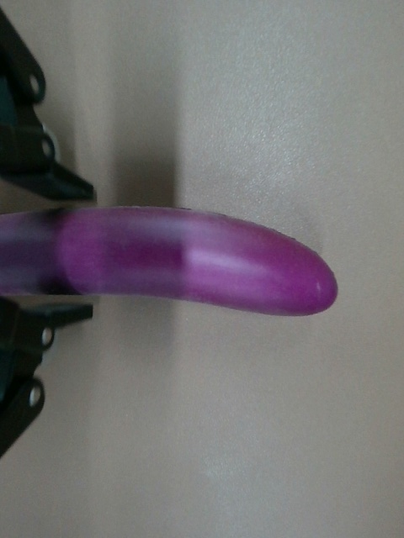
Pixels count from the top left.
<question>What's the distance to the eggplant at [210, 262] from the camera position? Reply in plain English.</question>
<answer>That's 12.5 centimetres.</answer>
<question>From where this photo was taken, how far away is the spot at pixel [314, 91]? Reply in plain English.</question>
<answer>About 14.6 centimetres.</answer>
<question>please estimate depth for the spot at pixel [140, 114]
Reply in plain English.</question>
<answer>It's about 15.0 centimetres away.</answer>
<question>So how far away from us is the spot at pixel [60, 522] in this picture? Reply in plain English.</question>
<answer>Its depth is about 20.6 centimetres.</answer>
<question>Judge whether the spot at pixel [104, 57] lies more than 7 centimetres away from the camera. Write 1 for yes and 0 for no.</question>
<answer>1</answer>
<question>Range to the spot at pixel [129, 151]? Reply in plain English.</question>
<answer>Close to 15.4 centimetres.</answer>
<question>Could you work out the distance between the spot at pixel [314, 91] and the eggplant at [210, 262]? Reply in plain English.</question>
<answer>I get 9.5 centimetres.</answer>
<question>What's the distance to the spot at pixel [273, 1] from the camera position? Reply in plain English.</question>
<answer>Depth: 13.9 centimetres.</answer>
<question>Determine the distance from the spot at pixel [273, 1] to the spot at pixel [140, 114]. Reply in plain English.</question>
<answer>It's about 7.4 centimetres.</answer>
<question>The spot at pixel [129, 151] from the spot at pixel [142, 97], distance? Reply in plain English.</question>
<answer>I get 2.5 centimetres.</answer>
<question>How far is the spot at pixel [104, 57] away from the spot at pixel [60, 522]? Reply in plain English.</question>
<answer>My estimate is 26.7 centimetres.</answer>
